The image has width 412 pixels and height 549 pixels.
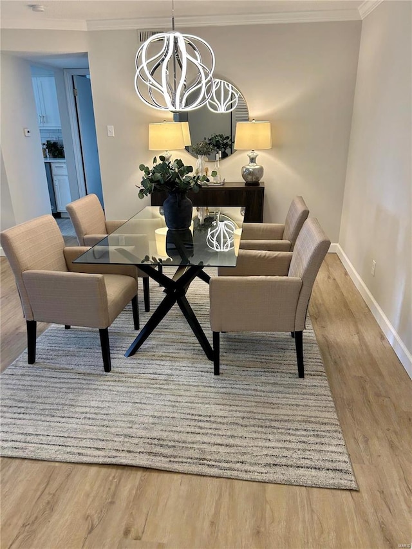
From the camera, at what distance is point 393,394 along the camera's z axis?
2105 mm

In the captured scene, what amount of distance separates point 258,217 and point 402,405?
7.91 ft

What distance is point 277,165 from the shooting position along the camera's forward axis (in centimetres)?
412

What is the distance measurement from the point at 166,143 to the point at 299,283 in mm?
2386

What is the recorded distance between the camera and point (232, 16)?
12.0 ft

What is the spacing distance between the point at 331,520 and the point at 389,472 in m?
0.38

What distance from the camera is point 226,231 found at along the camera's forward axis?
2.71 meters

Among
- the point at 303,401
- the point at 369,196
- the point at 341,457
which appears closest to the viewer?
the point at 341,457

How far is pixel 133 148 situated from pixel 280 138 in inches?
63.3

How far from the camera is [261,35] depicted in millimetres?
3730

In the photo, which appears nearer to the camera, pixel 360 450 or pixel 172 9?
pixel 360 450

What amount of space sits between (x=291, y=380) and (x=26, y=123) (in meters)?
4.21

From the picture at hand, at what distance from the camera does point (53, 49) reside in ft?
12.8

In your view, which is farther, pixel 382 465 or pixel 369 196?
pixel 369 196

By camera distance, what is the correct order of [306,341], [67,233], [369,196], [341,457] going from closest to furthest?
1. [341,457]
2. [306,341]
3. [369,196]
4. [67,233]

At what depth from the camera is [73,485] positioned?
63.3 inches

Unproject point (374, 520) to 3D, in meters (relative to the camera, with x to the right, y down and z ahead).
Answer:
(0.64, 0.93, 1.45)

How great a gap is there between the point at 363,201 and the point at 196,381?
2.26 m

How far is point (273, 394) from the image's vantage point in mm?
2117

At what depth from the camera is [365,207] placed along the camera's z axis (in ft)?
10.9

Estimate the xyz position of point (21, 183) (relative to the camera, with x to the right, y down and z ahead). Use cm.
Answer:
(-214, -105, 445)

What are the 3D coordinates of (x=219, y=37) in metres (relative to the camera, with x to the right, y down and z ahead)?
(0.14, -2.33, 3.76)

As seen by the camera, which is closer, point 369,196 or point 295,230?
point 295,230
